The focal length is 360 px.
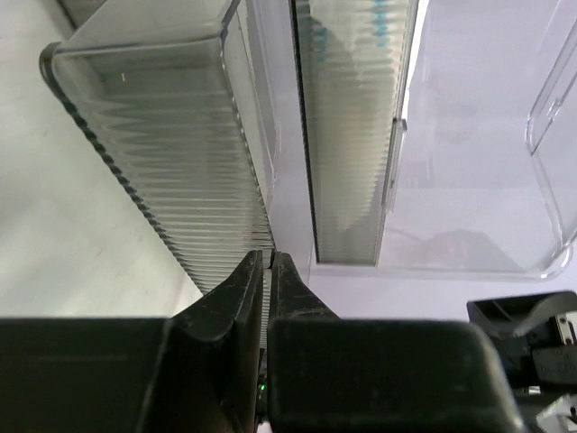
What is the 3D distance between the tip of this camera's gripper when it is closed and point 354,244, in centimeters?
14.3

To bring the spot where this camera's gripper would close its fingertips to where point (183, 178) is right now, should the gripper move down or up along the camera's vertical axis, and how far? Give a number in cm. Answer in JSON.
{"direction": "up", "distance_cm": 3.0}

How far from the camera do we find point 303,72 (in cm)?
17.4

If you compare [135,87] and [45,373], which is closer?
[45,373]

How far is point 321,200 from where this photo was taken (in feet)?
0.80

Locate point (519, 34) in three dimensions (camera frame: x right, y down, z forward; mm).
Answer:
(214, -166, 314)

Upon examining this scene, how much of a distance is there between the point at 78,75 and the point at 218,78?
0.03m

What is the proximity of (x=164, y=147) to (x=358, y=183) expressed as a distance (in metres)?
0.15

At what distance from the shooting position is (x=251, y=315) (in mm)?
84

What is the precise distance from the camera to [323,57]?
0.17 m

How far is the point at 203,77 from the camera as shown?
8.8 centimetres

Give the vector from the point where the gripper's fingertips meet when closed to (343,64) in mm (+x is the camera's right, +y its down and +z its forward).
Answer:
(36, -92, 22)

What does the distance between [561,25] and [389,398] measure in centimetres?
40.3

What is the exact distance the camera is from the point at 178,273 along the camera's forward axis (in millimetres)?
287

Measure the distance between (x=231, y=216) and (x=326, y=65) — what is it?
94mm

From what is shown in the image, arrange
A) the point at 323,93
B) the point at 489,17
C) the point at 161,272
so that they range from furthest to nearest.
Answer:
the point at 489,17, the point at 161,272, the point at 323,93

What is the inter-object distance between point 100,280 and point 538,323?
0.38 meters

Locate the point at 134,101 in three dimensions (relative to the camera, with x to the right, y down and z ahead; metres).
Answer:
(-0.039, -0.031, 0.093)

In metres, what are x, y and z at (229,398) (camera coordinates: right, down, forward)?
(-0.009, 0.031, 0.062)

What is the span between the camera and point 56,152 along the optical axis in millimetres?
163

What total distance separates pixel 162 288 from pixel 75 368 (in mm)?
245

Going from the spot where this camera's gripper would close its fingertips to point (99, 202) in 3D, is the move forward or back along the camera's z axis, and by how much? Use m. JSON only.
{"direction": "forward", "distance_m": 0.044}

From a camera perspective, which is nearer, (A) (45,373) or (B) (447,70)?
(A) (45,373)

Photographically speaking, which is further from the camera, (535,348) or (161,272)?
(535,348)

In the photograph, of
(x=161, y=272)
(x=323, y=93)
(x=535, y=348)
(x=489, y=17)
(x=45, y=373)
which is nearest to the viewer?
(x=45, y=373)

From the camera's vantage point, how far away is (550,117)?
0.35 metres

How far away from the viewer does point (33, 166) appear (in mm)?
151
